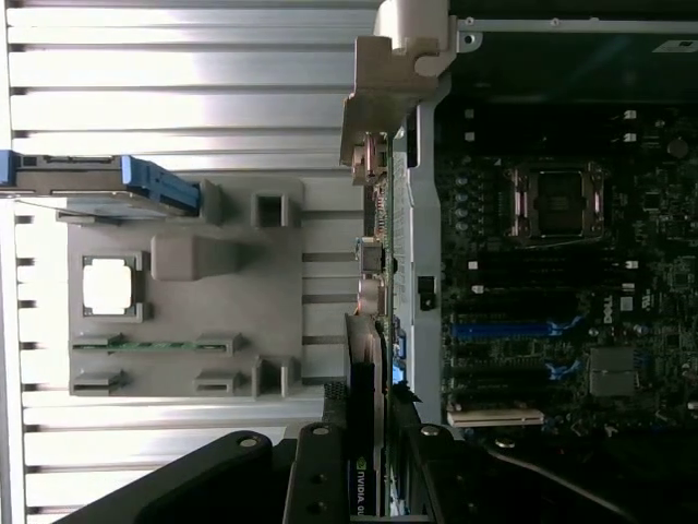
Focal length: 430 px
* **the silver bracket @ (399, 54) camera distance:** 11.6cm
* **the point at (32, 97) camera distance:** 40.5cm
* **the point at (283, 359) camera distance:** 40.8cm
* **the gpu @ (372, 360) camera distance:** 14.0cm
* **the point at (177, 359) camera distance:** 40.7cm
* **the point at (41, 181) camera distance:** 25.1cm
